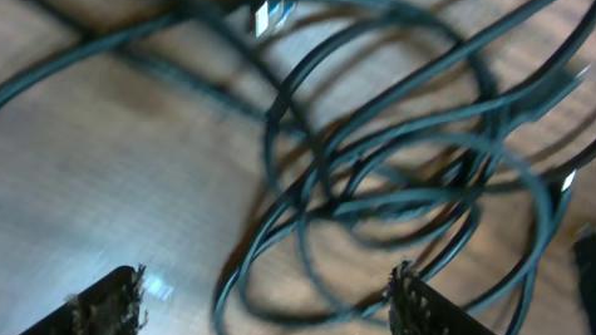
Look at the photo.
Looking at point (394,137) and point (158,1), the camera sits closer to point (158,1).
The camera's distance to point (314,282) is greater than its distance to point (277,73) by 3 cm.
From point (314,282) to point (250,170) it is 6 cm.
The distance from point (394,137) to point (277,73) is 5 cm.
From where the picture was taken, point (0,210) is about 13 cm away.
Point (581,121) appears at a camera distance of 18 cm.
